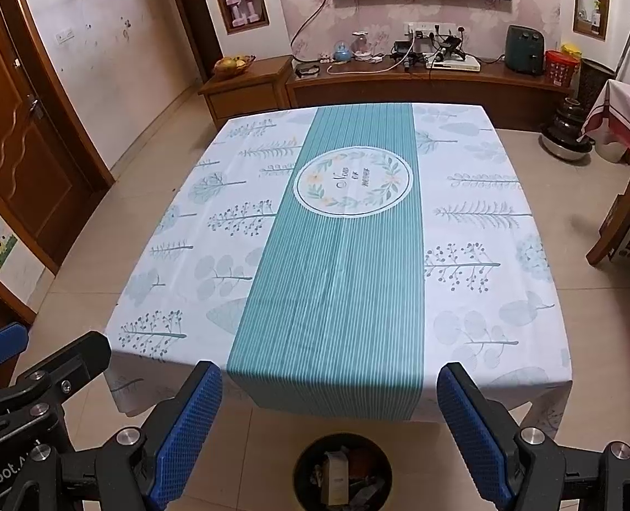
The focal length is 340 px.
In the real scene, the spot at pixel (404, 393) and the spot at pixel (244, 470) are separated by 83.8 cm, point to point.
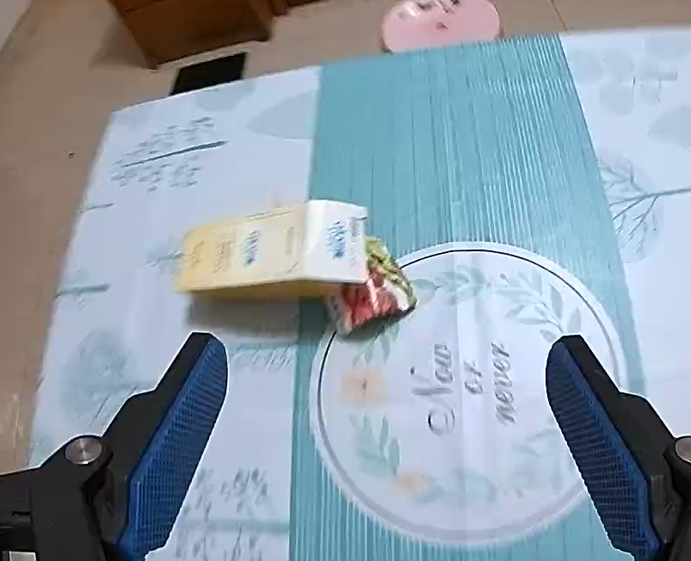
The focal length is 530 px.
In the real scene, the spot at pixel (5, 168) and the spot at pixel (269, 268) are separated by 201.8 cm, point to point.
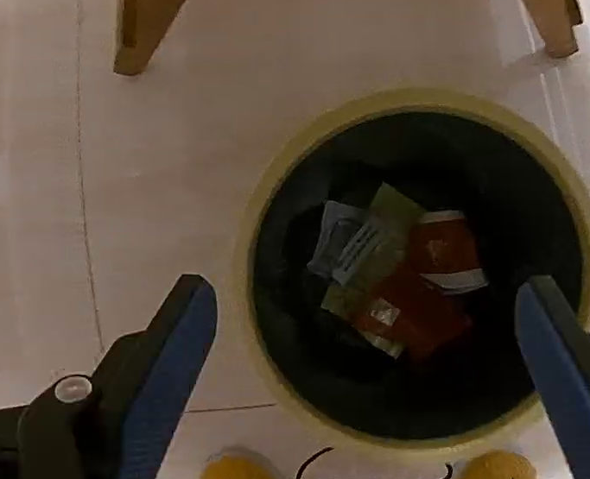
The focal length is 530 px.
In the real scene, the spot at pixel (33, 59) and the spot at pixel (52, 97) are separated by 6.9 cm, point to point.
